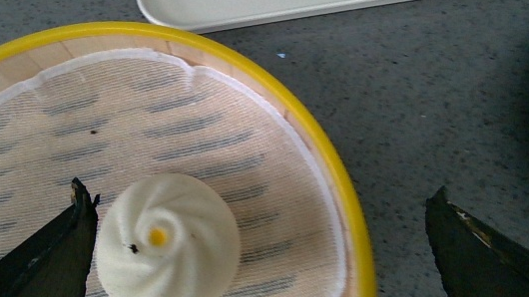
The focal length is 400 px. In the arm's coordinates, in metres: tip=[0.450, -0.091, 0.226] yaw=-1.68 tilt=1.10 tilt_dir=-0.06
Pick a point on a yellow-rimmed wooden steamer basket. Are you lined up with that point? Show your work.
Yellow-rimmed wooden steamer basket: pixel (109, 104)
Where the gripper would land if it went straight down: (256, 277)
Error right in the picture ≈ -0.071 m
Error up in the picture ≈ 0.083 m
Picture right, in the arm's axes = (cos(yaw), sin(yaw)) = (cos(-1.68), sin(-1.68)) = (-0.109, -0.994)
Picture up, in the arm's axes = (-sin(yaw), cos(yaw)) = (0.994, -0.109)
Move = error right · picture right + error up · picture up = -0.071 · (-0.109, -0.994) + 0.083 · (0.994, -0.109) = (0.090, 0.062) m
Target = tip + move = (0.450, -0.091) + (0.090, 0.062) = (0.540, -0.029) m
Length of the move = √(0.090² + 0.062²) = 0.109 m
Lined up (within 0.02 m)? 0.109 ≥ 0.02, so no
